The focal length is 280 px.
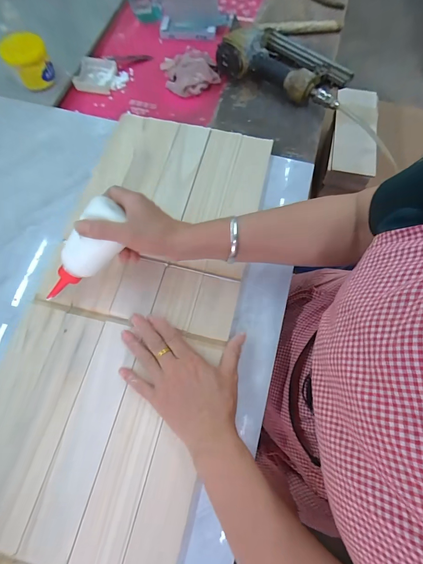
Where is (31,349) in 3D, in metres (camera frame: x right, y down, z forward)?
(-0.245, 0.092, 0.381)

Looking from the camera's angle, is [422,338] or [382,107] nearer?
[422,338]

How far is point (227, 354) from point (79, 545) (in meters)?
0.27

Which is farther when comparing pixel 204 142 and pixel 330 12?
pixel 330 12

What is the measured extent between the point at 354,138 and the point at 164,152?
479mm

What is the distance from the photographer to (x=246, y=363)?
0.37m

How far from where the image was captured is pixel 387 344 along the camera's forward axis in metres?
0.17

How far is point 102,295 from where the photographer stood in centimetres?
39.3

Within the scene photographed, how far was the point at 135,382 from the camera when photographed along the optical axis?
347mm

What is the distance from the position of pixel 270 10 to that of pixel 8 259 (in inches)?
30.74

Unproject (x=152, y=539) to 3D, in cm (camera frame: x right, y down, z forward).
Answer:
(-6.7, 29.4, 32.0)

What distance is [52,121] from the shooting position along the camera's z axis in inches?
19.97

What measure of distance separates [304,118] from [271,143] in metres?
0.10

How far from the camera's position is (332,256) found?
327mm

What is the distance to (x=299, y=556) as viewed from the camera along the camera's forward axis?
22.6 centimetres

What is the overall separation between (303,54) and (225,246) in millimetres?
507

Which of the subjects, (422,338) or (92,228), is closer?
(422,338)

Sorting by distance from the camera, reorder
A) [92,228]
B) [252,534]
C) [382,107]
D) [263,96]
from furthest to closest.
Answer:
[382,107]
[263,96]
[92,228]
[252,534]

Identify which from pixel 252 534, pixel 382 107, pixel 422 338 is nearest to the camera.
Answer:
pixel 422 338

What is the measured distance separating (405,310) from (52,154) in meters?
0.57

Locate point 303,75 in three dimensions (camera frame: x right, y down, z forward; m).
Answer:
(0.167, -0.375, 0.508)

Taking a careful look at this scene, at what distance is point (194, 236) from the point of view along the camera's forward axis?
13.13 inches

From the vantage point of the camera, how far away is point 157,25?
63.7cm
